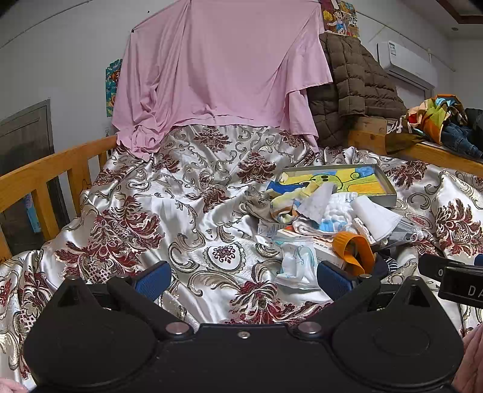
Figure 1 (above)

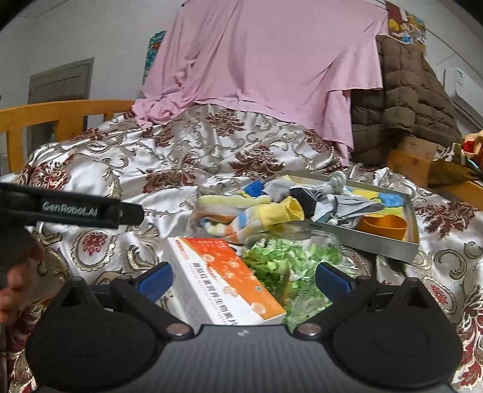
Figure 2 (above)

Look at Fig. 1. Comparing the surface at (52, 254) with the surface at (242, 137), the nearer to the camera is the surface at (52, 254).
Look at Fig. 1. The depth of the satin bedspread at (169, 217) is 412mm.
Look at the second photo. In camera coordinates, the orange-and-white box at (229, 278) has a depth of 213mm.
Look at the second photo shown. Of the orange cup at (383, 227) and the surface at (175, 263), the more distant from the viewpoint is the orange cup at (383, 227).
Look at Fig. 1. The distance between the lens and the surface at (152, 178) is 618mm.
